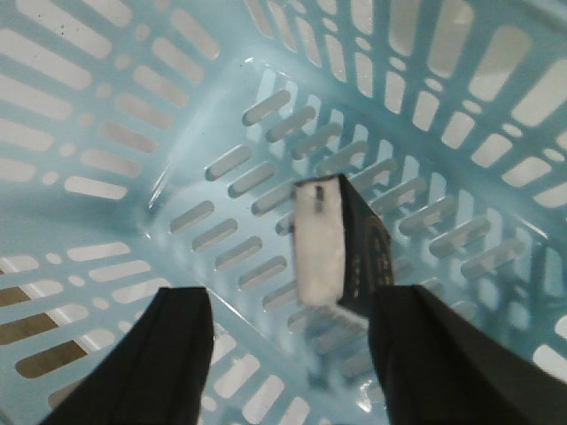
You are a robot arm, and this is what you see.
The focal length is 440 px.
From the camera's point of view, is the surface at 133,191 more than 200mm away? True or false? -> true
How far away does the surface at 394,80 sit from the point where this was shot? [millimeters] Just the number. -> 219
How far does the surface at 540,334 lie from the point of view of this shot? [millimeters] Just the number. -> 242
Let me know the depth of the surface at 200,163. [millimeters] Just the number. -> 315
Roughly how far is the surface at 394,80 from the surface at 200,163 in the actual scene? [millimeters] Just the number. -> 153
